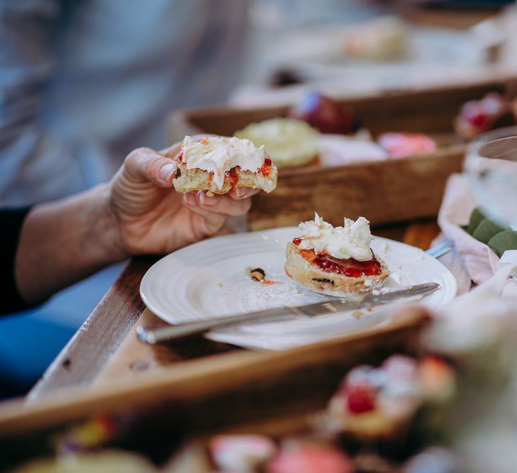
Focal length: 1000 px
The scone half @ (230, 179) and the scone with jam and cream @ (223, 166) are 1.3 cm apart.
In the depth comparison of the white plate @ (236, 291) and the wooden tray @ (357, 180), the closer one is the white plate.
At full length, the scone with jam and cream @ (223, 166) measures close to 6.7 cm.
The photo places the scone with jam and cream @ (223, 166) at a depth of 66.9 cm.
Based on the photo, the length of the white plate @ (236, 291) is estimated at 21.1 cm.
